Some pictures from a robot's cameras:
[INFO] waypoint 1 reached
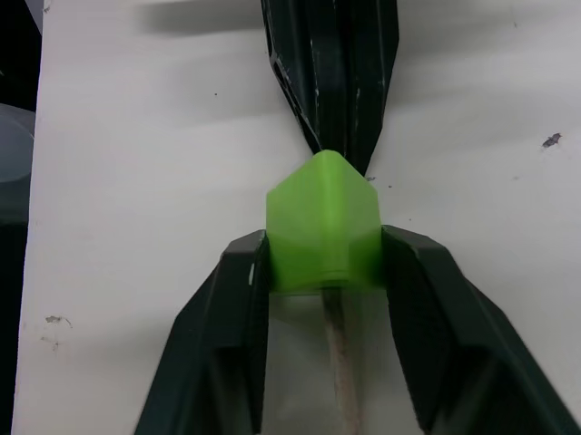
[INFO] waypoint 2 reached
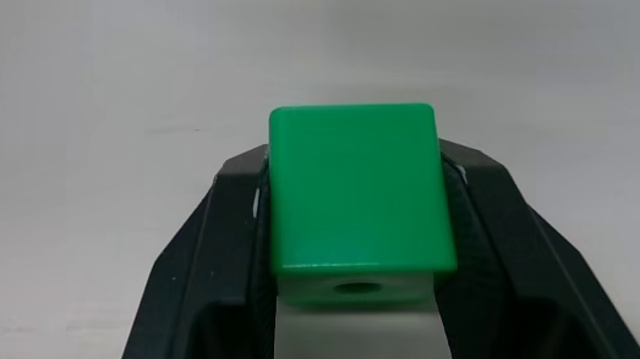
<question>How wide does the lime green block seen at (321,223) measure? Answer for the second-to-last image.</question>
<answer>About 29 mm, judging by the image.</answer>
